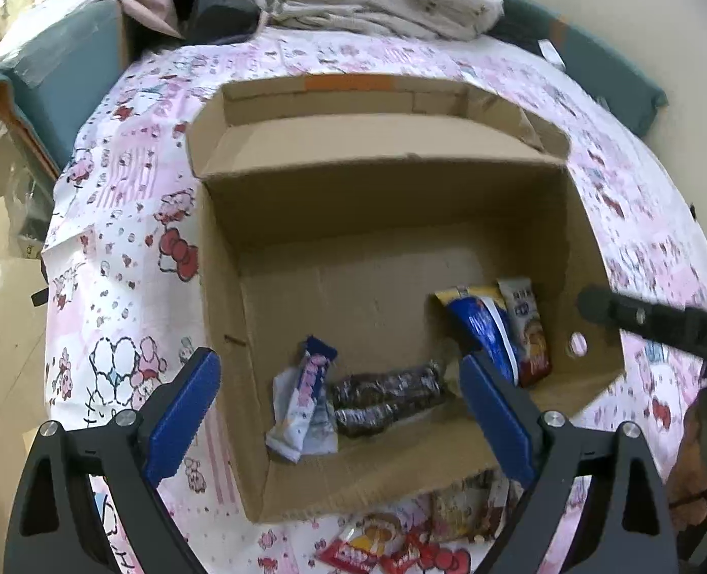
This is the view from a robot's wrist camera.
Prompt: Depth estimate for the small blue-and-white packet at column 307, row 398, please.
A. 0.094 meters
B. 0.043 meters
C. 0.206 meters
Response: C

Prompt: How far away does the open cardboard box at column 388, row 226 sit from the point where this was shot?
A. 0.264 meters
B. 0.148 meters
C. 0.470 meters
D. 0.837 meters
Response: A

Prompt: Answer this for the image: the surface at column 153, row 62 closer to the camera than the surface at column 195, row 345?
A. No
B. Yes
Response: A

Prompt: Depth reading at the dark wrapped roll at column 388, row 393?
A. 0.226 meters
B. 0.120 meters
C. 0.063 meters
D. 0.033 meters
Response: A

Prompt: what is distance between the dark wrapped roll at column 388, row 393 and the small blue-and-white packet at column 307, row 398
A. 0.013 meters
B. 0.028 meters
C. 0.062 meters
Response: C

